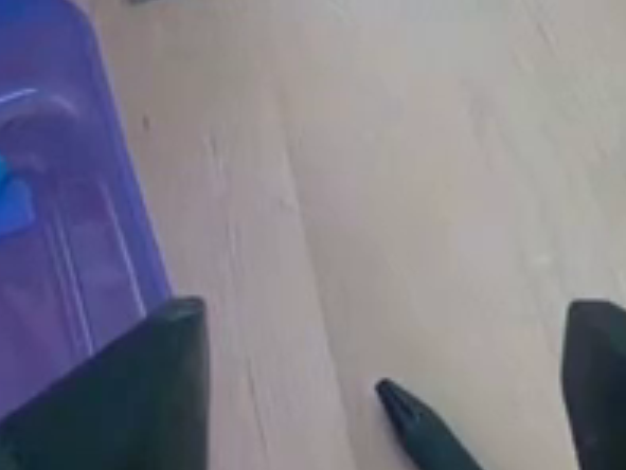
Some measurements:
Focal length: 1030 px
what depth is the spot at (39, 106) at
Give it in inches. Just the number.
10.4

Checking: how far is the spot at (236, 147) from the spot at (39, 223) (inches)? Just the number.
2.0

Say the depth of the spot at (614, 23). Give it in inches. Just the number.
10.6

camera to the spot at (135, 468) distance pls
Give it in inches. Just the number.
2.9

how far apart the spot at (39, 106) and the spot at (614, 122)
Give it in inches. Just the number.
5.7

